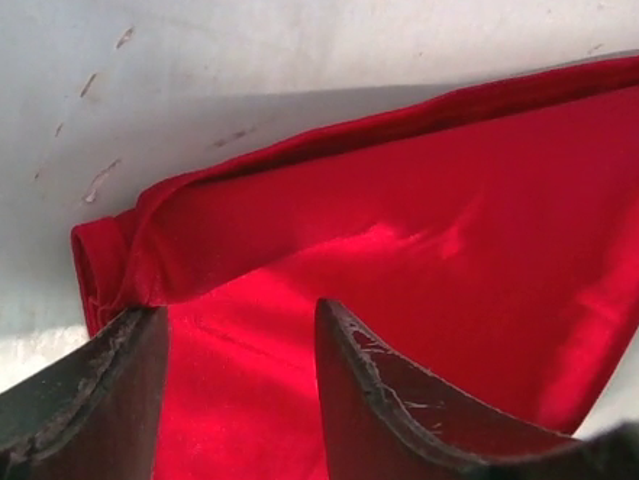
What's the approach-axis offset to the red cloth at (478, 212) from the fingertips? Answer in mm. About 43 millimeters along the axis.
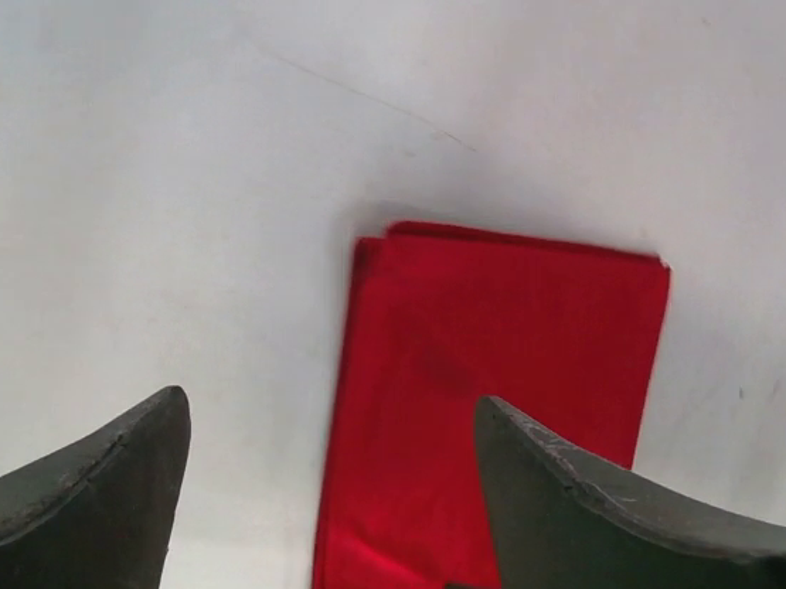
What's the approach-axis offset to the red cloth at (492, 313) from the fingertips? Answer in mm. About 157 millimeters along the axis.
